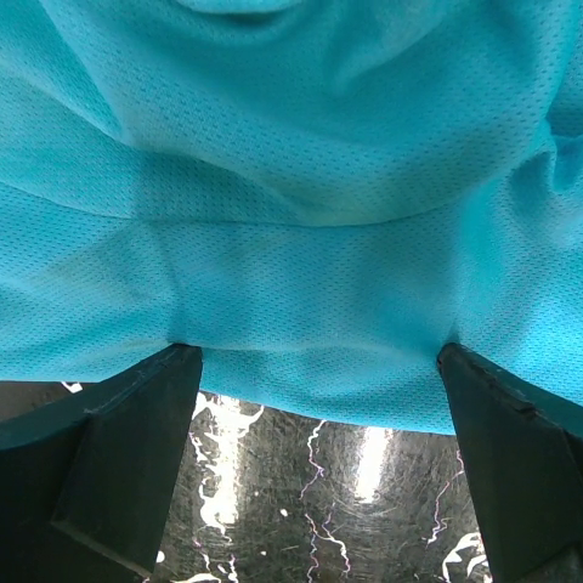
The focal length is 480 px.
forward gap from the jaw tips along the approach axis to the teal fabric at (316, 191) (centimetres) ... 1.0
